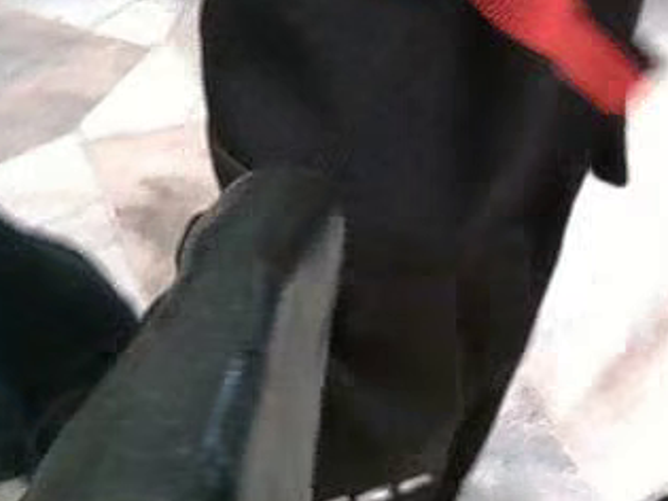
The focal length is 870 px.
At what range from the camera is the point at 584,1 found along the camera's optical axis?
0.758 feet

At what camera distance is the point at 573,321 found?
965 millimetres

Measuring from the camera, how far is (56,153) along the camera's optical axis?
117.3 cm

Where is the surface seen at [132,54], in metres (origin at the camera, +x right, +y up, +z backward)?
(-0.279, 0.276, -1.242)

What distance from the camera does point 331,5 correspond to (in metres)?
0.238

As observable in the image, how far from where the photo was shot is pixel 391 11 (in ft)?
0.777

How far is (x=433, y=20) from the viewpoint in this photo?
0.236 meters

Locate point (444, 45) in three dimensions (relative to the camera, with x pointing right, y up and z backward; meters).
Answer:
(0.031, 0.057, -0.238)

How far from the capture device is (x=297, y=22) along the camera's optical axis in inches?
9.49

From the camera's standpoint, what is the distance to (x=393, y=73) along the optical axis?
0.241 m

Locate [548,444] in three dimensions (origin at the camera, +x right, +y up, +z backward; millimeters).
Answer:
(225, -204, -898)

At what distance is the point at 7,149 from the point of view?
1191 mm
